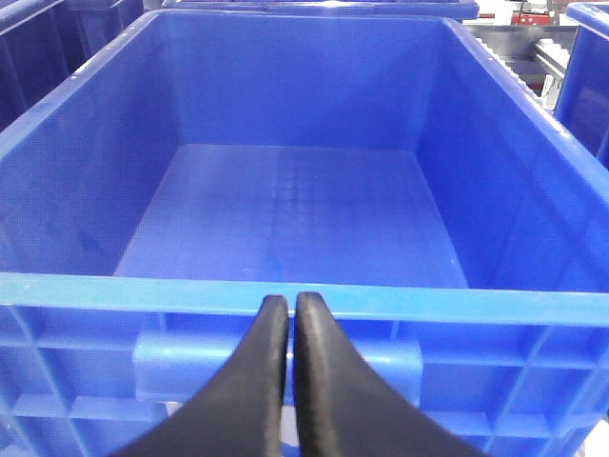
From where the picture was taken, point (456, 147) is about 0.437 m away.
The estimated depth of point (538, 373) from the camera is 0.187 m.
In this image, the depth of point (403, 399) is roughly 0.074 m.
